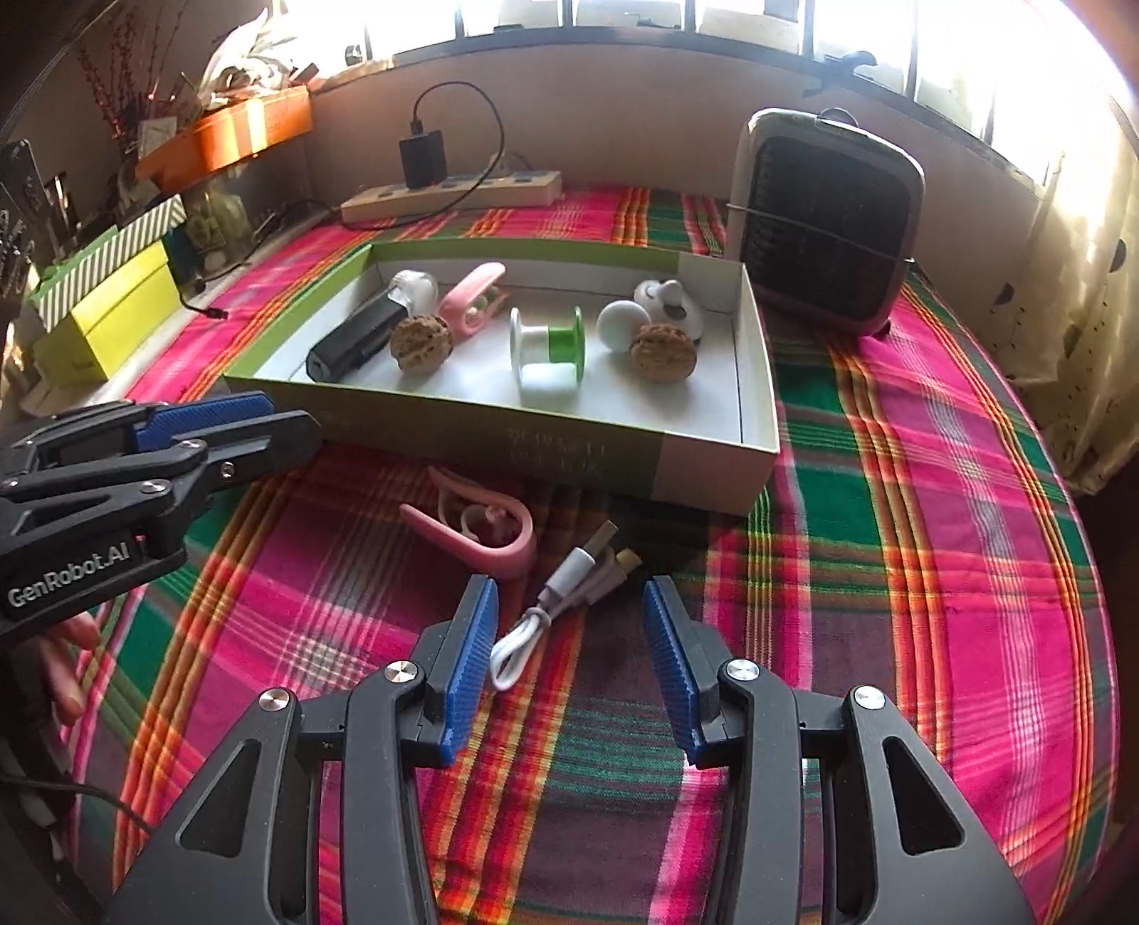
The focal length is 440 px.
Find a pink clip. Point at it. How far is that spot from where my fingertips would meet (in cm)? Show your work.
Where the fingertips would meet: at (570, 598), depth ~ 12.9 cm
Pink clip: at (512, 560), depth ~ 12.6 cm
Ahead = object depth - fingertip depth = 12.6 - 12.9 = -0.3 cm
Right of the fingertips ~ -1.7 cm
Down from the fingertips ~ -1.2 cm
Straight-line distance = sqrt(ahead**2 + right**2 + down**2) = sqrt((-0.3)**2 + (-1.7)**2 + (-1.2)**2) = 2.1 cm
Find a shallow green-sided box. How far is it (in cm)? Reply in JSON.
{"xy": [697, 441], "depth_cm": 12.6}
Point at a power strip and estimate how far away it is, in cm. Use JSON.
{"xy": [532, 188], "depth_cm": 36.6}
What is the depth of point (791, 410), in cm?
18.6
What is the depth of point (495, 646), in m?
0.115
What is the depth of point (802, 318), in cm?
23.3
